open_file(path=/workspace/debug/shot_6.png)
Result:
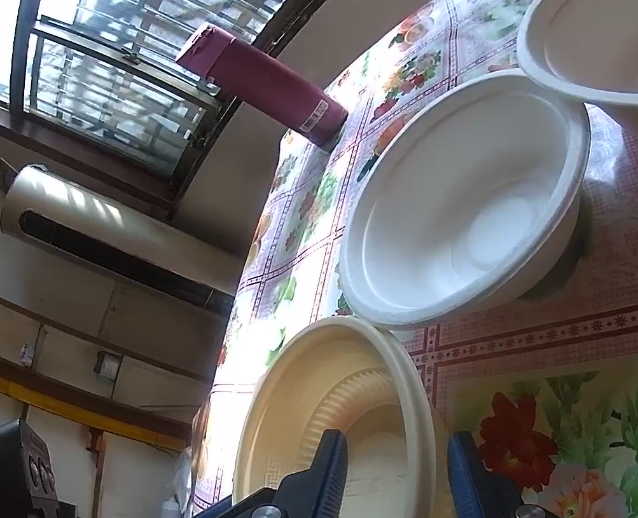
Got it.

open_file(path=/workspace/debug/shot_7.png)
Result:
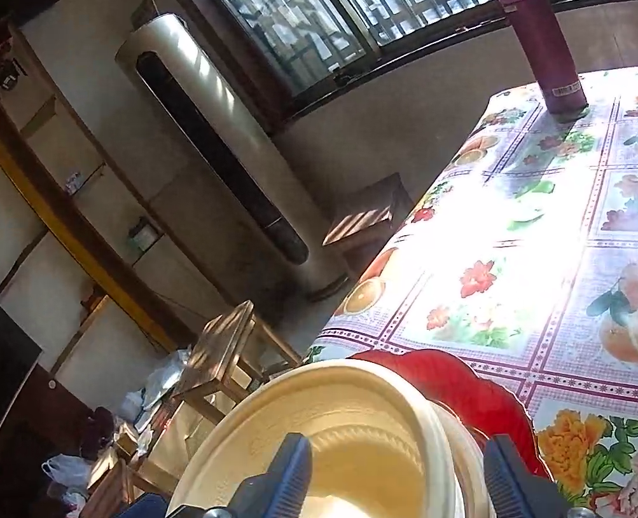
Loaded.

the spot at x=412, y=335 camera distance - 27.7cm
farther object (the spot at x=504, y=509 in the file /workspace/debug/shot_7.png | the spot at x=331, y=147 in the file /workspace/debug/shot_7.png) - the spot at x=331, y=147 in the file /workspace/debug/shot_7.png
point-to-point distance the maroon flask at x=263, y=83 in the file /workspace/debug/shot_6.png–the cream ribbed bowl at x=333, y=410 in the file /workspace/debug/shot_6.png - 37.3cm
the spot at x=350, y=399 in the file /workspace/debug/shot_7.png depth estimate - 16.1cm
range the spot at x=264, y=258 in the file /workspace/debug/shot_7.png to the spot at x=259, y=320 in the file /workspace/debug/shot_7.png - 81.3cm
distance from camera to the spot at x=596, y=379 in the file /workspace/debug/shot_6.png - 10.1cm
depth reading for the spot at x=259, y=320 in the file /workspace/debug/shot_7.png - 135.1cm
